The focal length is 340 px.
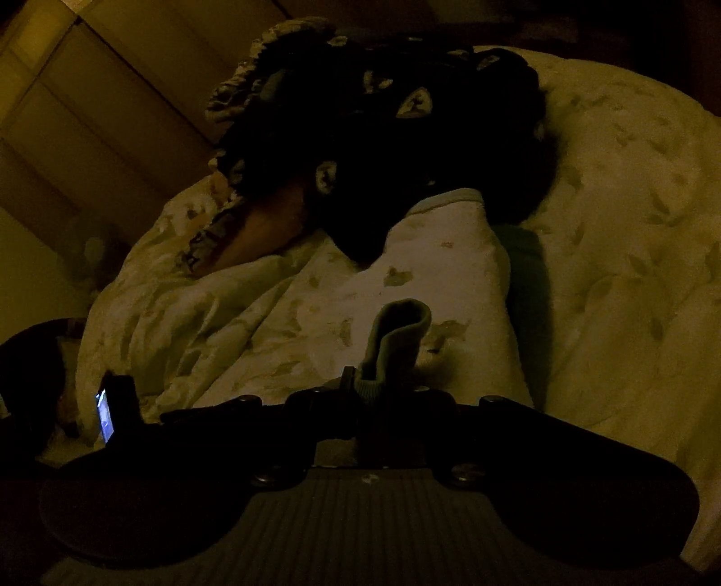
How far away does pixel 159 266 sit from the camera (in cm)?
62.9

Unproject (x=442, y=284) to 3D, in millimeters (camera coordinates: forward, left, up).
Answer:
(206, -46, 10)

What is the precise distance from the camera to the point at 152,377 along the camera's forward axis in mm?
573

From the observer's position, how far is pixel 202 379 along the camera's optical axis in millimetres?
523

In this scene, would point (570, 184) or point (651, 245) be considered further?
point (570, 184)

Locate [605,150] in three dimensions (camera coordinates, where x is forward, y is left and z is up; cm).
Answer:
(29.5, -27.9, 17.6)

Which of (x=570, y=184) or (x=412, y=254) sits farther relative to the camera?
(x=570, y=184)

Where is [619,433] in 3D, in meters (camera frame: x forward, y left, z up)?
(0.183, -0.185, -0.098)

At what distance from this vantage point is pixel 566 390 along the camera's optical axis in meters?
0.23

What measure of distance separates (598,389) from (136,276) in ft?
2.79

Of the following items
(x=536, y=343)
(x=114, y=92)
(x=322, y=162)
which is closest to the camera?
(x=536, y=343)

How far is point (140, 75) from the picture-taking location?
1.08 metres

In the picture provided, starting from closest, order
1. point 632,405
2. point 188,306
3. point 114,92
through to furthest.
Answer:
point 632,405
point 188,306
point 114,92

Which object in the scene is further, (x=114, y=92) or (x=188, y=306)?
(x=114, y=92)

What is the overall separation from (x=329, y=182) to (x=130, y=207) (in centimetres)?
160.5

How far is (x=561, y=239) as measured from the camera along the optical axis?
299 millimetres

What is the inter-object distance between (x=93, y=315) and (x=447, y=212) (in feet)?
3.31

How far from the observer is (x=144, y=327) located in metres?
0.55

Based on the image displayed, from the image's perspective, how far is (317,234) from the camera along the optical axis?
0.59 m

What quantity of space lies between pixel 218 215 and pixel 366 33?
1.579ft

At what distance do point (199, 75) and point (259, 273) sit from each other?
1.39 metres

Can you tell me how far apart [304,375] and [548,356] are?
300 mm

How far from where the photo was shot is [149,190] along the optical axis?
1426 mm
